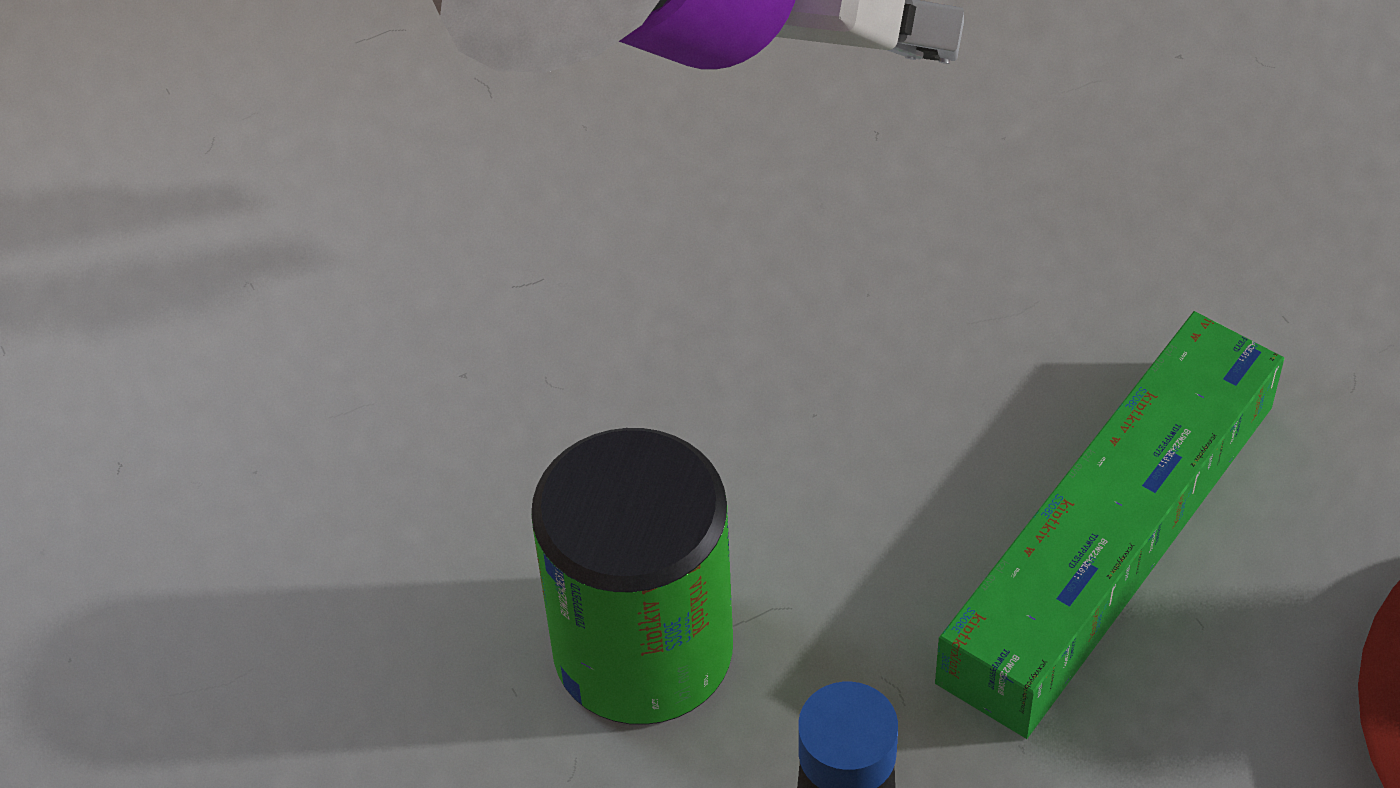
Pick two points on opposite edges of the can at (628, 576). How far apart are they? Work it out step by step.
Real size ≈ 7.2 cm
Edges: (542, 589), (729, 562)
Apparent size = √((729 - 542)² + (589 - 562)²) = 189 px
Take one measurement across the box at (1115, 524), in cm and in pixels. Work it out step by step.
Real size ≈ 5.3 cm
Edges: (1059, 483), (1160, 557)
Apparent size = √((1160 - 1059)² + (557 - 483)²) = 125 px
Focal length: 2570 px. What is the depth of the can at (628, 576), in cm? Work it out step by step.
Depth = focal length · real size / apparent size = 2570 · 7.2 / 189 = 97.9 cm
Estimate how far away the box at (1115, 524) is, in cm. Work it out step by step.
Depth = focal length · real size / apparent size = 2570 · 5.3 / 125 = 109.0 cm
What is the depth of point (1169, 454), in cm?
105.9
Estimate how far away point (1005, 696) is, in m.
1.012
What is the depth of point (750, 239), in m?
1.184
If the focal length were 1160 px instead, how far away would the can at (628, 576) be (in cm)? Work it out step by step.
Depth = focal length · real size / apparent size = 1160 · 7.2 / 189 = 44.2 cm
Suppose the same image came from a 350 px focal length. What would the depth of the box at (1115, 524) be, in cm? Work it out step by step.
Depth = focal length · real size / apparent size = 350 · 5.3 / 125 = 14.8 cm
